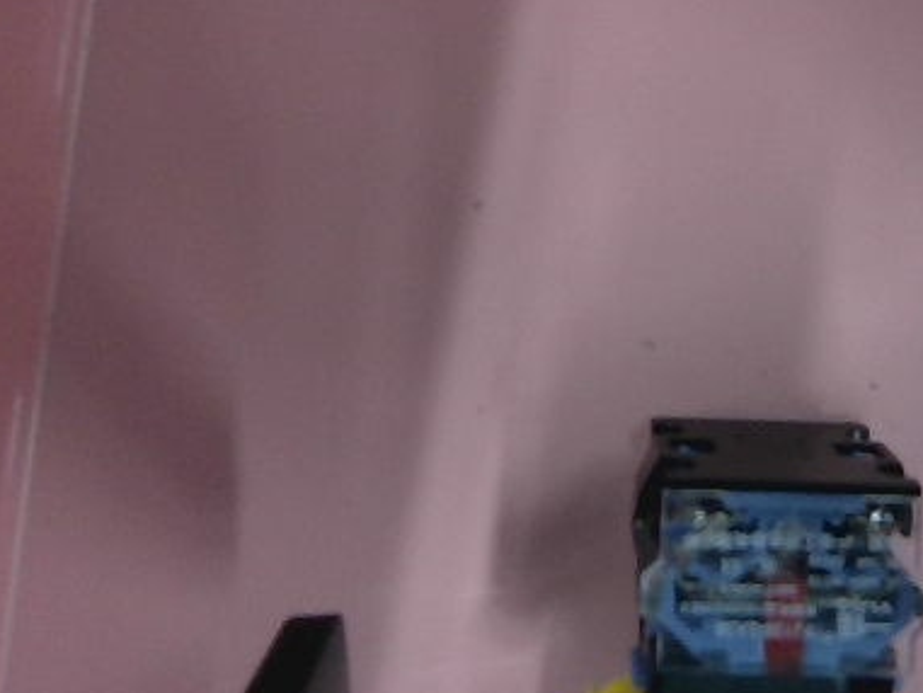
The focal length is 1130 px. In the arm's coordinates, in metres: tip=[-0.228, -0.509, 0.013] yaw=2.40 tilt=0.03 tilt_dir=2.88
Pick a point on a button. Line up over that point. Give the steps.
Button: pixel (786, 616)
Spot straight below the gripper: (682, 634)
Error right in the image ≈ 0.010 m
Error up in the image ≈ 0.011 m
Image right, in the arm's axes = (cos(yaw), sin(yaw)) = (cos(2.40), sin(2.40)) = (-0.737, 0.675)
Image up, in the arm's axes = (-sin(yaw), cos(yaw)) = (-0.675, -0.737)
Move = error right * image right + error up * image up = 0.010 * (-0.737, 0.675) + 0.011 * (-0.675, -0.737) = (-0.015, -0.001) m
Goal = tip + move = (-0.228, -0.509) + (-0.015, -0.001) = (-0.243, -0.510) m
Distance to move = sqrt((-0.015)^2 + (-0.001)^2) = 0.015 m
Lined up already (within 0.02 m)? 0.015 < 0.02, so yes
